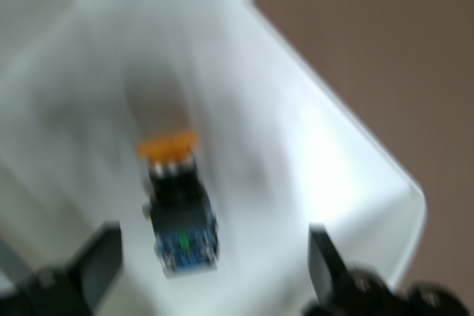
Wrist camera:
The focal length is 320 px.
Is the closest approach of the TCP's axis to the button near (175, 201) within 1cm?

No.

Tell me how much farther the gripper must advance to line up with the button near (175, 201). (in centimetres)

1.9cm.

